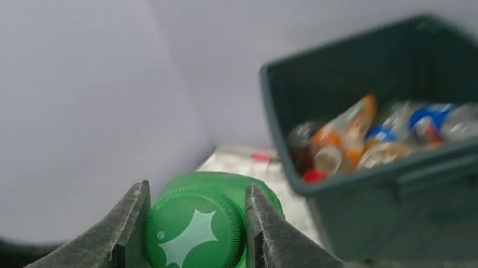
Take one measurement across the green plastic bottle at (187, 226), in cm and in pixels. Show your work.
Actual size ≈ 2.9 cm
Opposite edges: (150, 211), (244, 249)
Apparent size = √((244 - 150)² + (249 - 211)²) = 101 px
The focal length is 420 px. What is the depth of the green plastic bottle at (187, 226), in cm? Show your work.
Depth = focal length · actual size / apparent size = 420 · 2.9 / 101 = 12.1 cm
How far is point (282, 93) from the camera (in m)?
0.66
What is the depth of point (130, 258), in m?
0.10
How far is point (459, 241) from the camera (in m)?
0.46
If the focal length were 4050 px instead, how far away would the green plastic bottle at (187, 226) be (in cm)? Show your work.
Depth = focal length · actual size / apparent size = 4050 · 2.9 / 101 = 116.3 cm
